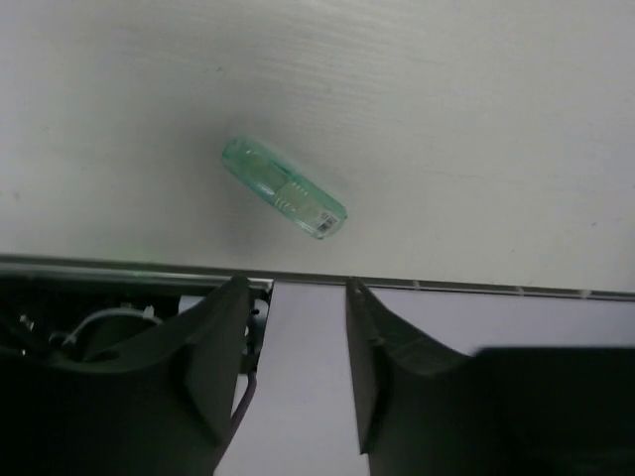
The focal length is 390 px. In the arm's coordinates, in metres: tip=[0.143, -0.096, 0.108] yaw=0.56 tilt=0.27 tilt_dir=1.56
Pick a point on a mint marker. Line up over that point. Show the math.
Mint marker: pixel (284, 187)
Spot straight below the gripper: (278, 173)
Gap right in the picture ~ 0.003 m
Gap up in the picture ~ -0.009 m
Picture right, in the arm's axes = (cos(yaw), sin(yaw)) = (cos(0.56), sin(0.56)) = (0.847, 0.531)
Picture up, in the arm's axes = (-sin(yaw), cos(yaw)) = (-0.531, 0.847)
Move = gap right * picture right + gap up * picture up = 0.003 * (0.847, 0.531) + (-0.009) * (-0.531, 0.847) = (0.007, -0.006) m
New position = tip + move = (0.143, -0.096) + (0.007, -0.006) = (0.150, -0.102) m
Length of the move = sqrt(0.007**2 + (-0.006)**2) = 0.009 m
Already lined up (within 0.02 m)? 0.009 < 0.02, so yes
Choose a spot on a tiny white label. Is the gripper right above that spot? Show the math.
Tiny white label: pixel (324, 220)
Spot straight below the gripper: (278, 173)
Gap right in the picture ~ 0.027 m
Gap up in the picture ~ -0.032 m
Picture right, in the arm's axes = (cos(yaw), sin(yaw)) = (cos(0.56), sin(0.56)) = (0.847, 0.531)
Picture up, in the arm's axes = (-sin(yaw), cos(yaw)) = (-0.531, 0.847)
Move = gap right * picture right + gap up * picture up = 0.027 * (0.847, 0.531) + (-0.032) * (-0.531, 0.847) = (0.040, -0.013) m
New position = tip + move = (0.143, -0.096) + (0.040, -0.013) = (0.183, -0.109) m
Length of the move = sqrt(0.040**2 + (-0.013)**2) = 0.042 m
Lined up (within 0.02 m)? 0.042 >= 0.02, so no
